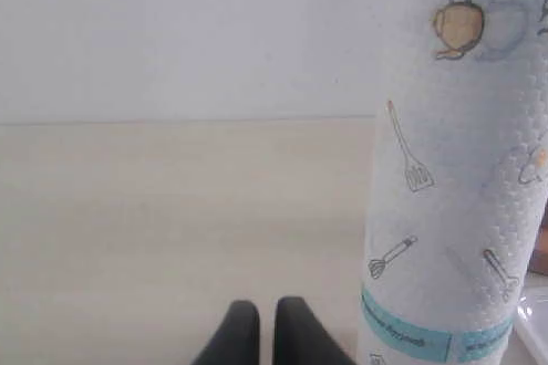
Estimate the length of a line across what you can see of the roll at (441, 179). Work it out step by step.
Actual size ≈ 7.4 cm
Opposite edges: (373, 160), (543, 208)
Size in pixels = √((543 − 373)² + (208 − 160)²) = 177 px
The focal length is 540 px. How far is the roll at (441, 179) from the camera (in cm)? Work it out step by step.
Distance = focal length × actual size ÷ size in pixels = 540 × 7.4 ÷ 177 = 22.6 cm
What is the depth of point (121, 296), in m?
0.398
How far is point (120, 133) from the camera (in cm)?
63.8
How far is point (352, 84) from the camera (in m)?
0.654
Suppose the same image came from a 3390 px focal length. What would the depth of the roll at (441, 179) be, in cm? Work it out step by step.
Distance = focal length × actual size ÷ size in pixels = 3390 × 7.4 ÷ 177 = 141.7 cm
